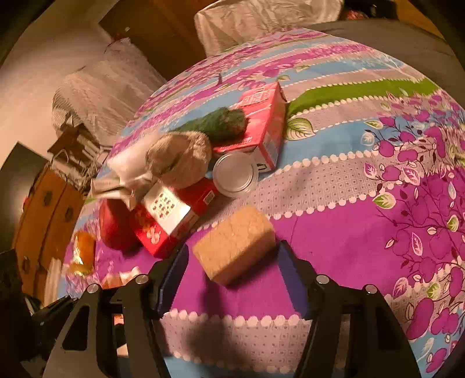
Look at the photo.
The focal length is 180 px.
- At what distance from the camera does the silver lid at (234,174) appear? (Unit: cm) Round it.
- Approximately 16 centimeters.
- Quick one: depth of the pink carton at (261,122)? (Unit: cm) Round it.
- Around 16 centimeters.
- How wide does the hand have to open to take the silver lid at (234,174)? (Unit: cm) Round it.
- roughly 4 centimeters
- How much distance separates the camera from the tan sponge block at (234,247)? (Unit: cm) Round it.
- Roughly 11 centimeters.
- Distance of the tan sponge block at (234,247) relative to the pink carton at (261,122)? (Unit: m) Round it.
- About 0.12 meters, straight-line.
